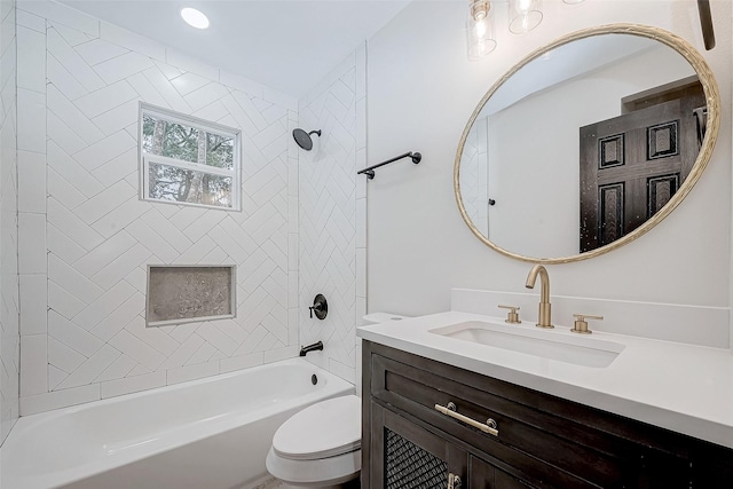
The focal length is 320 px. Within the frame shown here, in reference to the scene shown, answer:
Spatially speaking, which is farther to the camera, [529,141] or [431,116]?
[431,116]

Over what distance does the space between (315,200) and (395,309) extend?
1173 mm

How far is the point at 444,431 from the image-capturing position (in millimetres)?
830

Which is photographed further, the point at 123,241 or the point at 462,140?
the point at 123,241

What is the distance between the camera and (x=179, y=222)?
2139mm

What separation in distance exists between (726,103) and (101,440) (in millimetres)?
3000

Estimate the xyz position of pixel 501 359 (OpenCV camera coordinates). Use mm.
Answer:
(316, 269, 744)

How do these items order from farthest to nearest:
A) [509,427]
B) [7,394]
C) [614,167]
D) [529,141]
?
[7,394] > [529,141] > [614,167] > [509,427]

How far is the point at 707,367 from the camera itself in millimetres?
691

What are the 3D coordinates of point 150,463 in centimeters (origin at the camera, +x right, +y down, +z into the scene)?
(-93, 95, 137)

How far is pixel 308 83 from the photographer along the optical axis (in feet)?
8.19

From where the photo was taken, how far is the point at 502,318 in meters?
1.23

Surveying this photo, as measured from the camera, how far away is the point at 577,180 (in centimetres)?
109

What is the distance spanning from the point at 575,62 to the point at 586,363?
0.99 metres

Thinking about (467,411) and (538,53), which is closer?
(467,411)

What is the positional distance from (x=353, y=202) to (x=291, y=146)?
38.2 inches

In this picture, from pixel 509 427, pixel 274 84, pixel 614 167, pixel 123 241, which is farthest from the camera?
pixel 274 84

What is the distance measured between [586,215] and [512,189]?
0.28 meters

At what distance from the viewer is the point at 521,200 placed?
1235mm

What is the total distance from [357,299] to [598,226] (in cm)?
136

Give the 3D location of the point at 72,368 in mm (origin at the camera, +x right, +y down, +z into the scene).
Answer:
(-1644, 692, 1776)

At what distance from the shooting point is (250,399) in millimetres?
2314

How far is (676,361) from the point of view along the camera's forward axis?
28.7 inches
